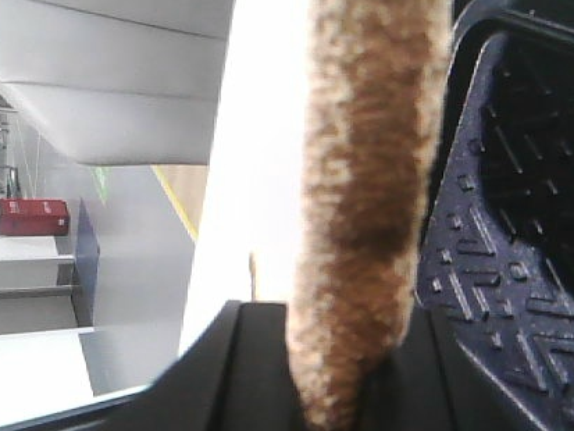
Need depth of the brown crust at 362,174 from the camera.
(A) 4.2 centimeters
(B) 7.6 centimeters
B
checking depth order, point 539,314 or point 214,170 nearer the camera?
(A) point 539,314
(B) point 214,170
A
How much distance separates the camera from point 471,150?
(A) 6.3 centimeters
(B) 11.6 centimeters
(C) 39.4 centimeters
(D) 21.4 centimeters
D
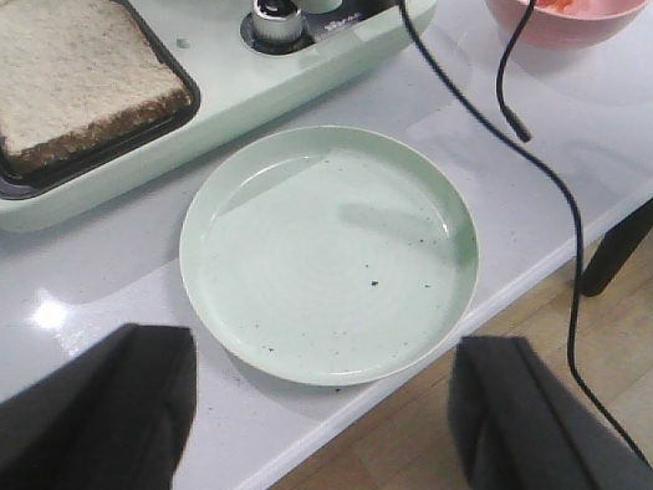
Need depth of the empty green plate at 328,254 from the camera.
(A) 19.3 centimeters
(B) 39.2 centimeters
B
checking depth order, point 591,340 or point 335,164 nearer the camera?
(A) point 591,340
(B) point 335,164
B
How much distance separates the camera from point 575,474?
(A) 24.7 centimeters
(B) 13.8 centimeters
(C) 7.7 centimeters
C
